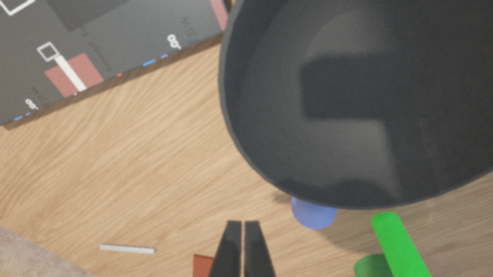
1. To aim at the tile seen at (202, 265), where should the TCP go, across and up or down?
Left by 2.2 in; down by 8.0 in
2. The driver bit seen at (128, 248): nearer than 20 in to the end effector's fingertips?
Yes
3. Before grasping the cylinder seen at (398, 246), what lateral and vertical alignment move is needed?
Right by 5.0 in; down by 3.6 in
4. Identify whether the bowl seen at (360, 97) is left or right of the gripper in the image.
Right
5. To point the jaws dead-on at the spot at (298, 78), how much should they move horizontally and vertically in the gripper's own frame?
Right by 1.4 in; up by 1.6 in
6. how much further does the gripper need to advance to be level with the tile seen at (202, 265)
5.0 in
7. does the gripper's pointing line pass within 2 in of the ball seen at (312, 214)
No
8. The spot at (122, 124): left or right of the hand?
Left
